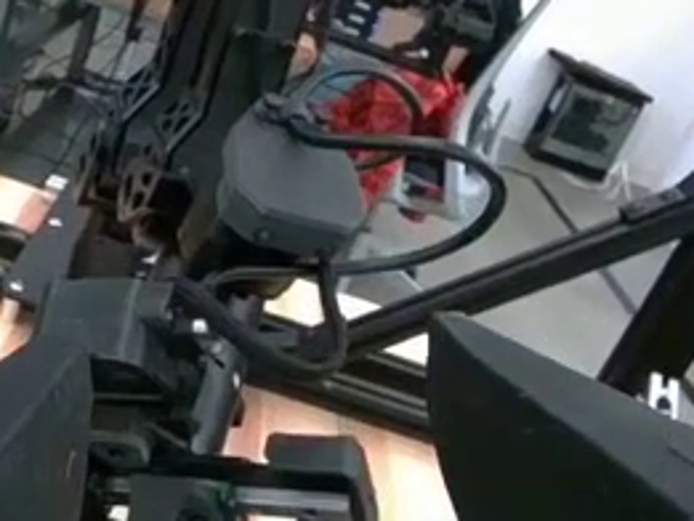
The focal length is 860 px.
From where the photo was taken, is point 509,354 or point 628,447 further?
point 509,354

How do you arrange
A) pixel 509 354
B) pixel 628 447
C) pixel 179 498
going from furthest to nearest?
1. pixel 179 498
2. pixel 509 354
3. pixel 628 447

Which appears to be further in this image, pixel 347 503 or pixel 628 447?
pixel 347 503

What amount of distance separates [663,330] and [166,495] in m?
0.424

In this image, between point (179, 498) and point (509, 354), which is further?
point (179, 498)

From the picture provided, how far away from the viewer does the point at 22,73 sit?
233.4cm

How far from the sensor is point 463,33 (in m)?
1.742

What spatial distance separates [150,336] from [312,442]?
0.069 metres

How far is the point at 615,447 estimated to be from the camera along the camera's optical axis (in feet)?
0.250

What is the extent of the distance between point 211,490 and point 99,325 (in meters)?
0.070

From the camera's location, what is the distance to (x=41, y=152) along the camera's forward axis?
2.393m

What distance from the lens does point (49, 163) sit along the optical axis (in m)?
2.368

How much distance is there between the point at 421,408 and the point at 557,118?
5.088 meters

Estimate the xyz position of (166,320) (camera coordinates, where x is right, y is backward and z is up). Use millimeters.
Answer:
(-65, -302, -21)

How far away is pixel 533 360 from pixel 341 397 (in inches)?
21.17

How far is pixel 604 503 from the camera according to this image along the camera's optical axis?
0.246 feet

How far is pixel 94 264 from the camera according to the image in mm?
561

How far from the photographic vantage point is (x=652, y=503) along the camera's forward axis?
0.069m

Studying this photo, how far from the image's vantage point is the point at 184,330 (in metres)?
0.307

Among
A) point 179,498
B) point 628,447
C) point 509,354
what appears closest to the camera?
point 628,447

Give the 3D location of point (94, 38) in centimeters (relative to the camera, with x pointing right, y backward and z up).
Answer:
(-88.3, -287.5, 77.7)

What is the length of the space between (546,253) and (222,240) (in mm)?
311

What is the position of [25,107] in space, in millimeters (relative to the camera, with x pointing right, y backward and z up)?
(-1001, -2534, 474)
